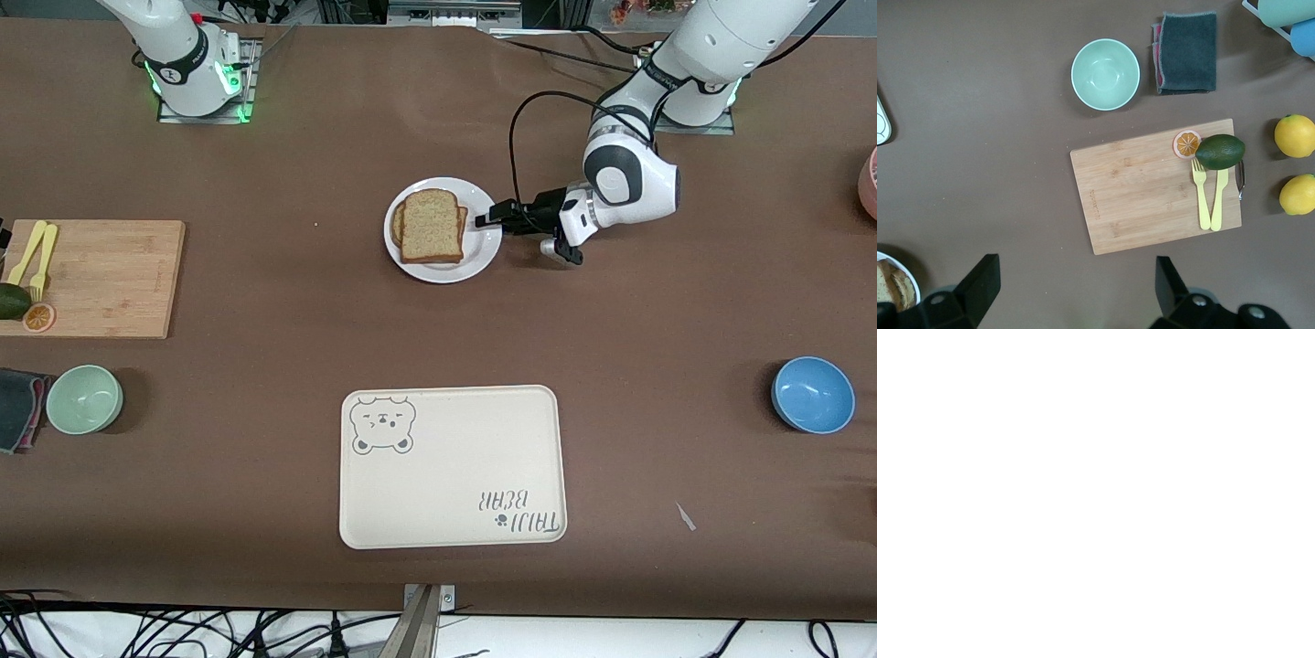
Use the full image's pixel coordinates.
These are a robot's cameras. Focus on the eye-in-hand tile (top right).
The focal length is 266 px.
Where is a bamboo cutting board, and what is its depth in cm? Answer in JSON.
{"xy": [1154, 185], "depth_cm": 55.0}
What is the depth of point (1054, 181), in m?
0.56
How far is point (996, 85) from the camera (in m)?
0.52
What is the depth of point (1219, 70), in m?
0.51
